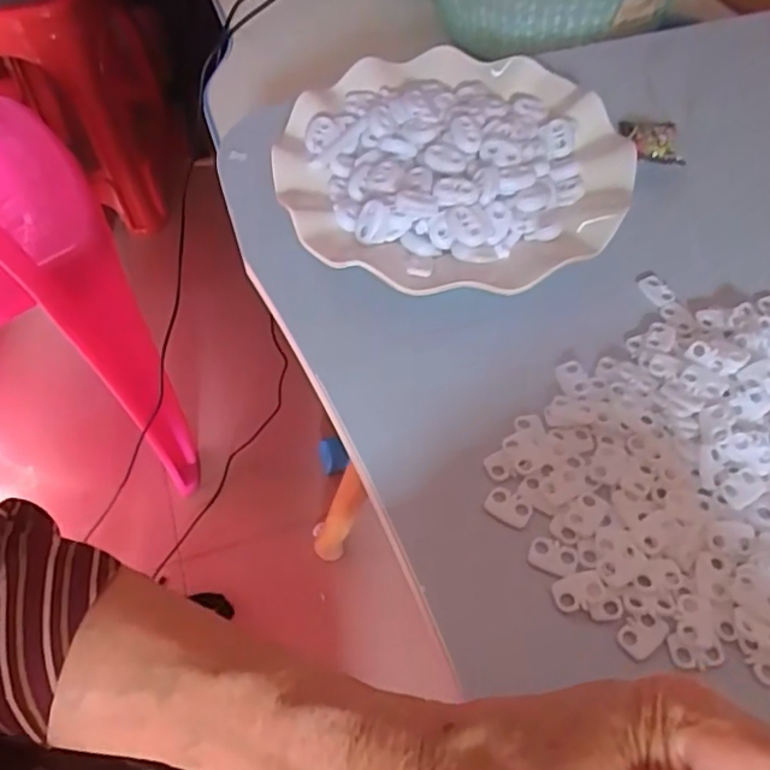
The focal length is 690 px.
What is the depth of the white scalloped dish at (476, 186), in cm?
35.4
